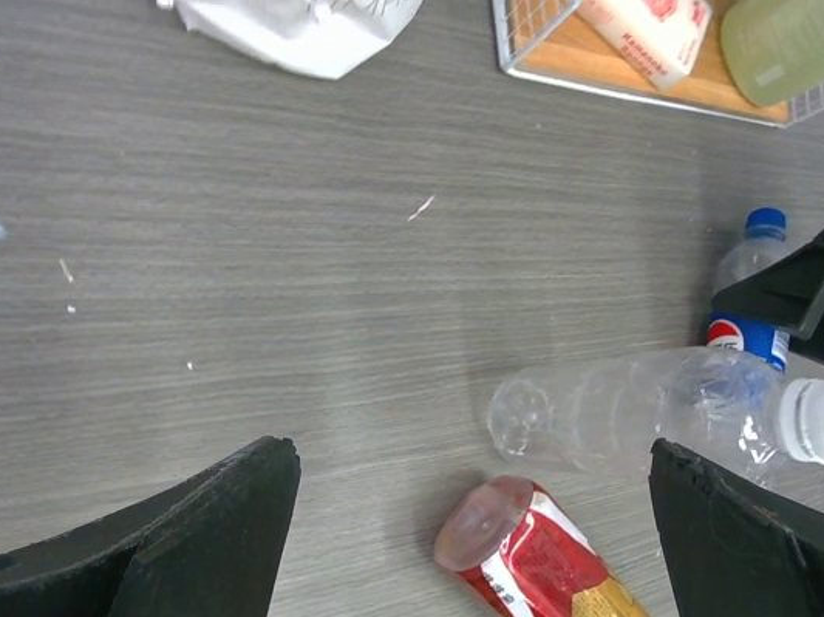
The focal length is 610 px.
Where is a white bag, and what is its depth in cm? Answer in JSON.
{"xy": [320, 37], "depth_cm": 30.6}
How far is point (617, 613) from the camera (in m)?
0.343
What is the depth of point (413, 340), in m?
0.356
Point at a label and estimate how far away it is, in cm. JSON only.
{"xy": [728, 331], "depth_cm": 44.3}
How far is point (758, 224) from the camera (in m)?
0.483
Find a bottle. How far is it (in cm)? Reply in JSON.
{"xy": [509, 543], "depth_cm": 30.5}
